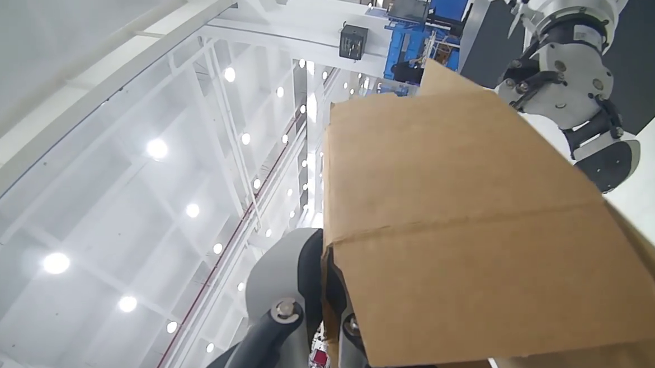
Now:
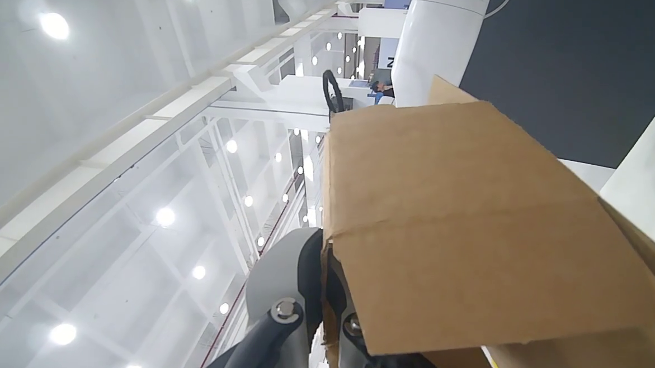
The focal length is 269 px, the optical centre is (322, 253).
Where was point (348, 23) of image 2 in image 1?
out of view
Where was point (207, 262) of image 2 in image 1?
[201, 201]
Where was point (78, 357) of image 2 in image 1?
[72, 285]
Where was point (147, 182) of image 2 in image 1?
[137, 108]
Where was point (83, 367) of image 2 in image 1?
[77, 295]
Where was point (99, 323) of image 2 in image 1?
[92, 254]
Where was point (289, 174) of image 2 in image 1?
[291, 112]
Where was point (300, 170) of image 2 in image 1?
[302, 108]
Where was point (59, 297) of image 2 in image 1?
[49, 226]
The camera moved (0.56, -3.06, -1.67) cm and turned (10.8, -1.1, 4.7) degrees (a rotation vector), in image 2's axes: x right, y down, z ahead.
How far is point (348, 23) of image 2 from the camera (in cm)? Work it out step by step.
In image 1: out of view, so can't triangulate
Estimated depth ≈ 799.0 cm
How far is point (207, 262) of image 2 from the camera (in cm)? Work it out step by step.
In image 1: (201, 201)
Lens distortion: small
Corrected for the turn = (201, 201) rotated by (-10.8, 1.1, -4.7) degrees = (207, 262)
Shift in x = 207 - 207 = 0 px, too small to triangulate
Estimated depth ≈ 650.2 cm
